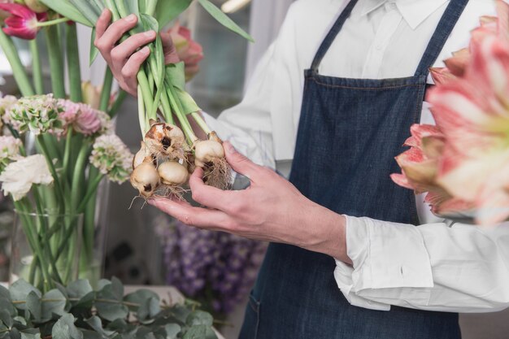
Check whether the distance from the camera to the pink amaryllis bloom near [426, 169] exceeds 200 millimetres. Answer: Yes
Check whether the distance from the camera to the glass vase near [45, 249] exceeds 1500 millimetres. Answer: No
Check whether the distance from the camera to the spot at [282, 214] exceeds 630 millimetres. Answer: Yes
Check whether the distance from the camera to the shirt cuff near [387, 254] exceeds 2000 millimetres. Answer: No
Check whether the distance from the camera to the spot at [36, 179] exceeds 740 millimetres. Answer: Yes
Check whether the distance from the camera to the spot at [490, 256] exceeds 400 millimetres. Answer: Yes
